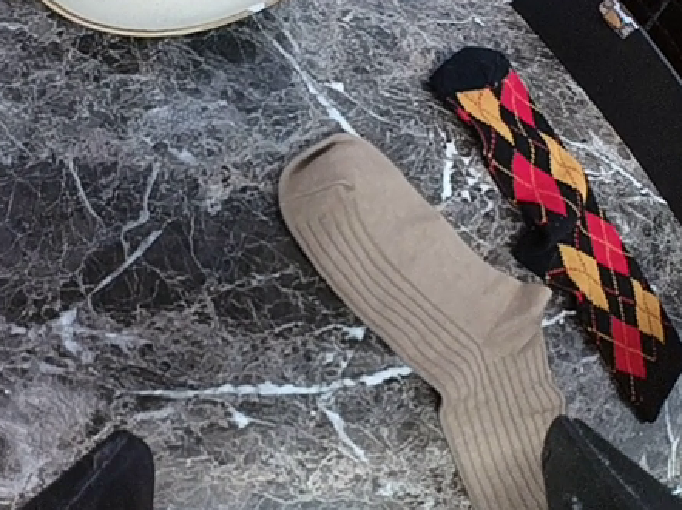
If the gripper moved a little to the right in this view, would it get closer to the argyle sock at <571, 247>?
yes
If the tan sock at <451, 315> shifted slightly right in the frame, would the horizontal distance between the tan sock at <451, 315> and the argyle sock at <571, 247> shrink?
yes
